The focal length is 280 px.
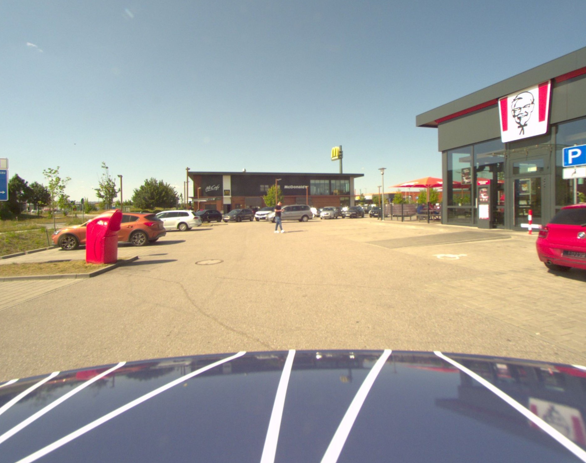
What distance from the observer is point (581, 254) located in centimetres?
479

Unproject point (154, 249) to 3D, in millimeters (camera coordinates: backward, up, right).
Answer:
(-12119, -726, -5889)

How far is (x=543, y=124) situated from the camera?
10.3 metres

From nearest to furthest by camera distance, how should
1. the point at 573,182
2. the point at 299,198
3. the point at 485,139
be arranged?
1. the point at 573,182
2. the point at 485,139
3. the point at 299,198

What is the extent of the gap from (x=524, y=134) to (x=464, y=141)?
294 centimetres

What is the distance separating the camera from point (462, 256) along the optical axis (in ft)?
27.5

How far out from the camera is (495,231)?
42.0ft

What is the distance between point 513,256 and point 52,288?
11.6 metres

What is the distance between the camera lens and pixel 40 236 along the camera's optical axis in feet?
70.9

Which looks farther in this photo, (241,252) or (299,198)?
(299,198)

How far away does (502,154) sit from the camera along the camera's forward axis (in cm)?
1134

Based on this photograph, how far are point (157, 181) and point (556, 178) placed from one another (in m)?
47.4

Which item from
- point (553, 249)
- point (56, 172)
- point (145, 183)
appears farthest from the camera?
point (145, 183)

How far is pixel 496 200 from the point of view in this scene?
12.9 meters

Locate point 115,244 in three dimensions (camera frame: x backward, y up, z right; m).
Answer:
(-8.05, -0.35, -5.04)

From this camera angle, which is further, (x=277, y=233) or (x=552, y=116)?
(x=277, y=233)

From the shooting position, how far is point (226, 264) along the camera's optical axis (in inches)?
330

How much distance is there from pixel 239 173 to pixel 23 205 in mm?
46453

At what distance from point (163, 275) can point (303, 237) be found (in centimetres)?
803

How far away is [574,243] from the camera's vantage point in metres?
4.87

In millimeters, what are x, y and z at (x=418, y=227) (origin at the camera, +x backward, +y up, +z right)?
(-15352, 240, 6790)

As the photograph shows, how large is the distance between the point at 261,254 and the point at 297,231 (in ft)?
26.4
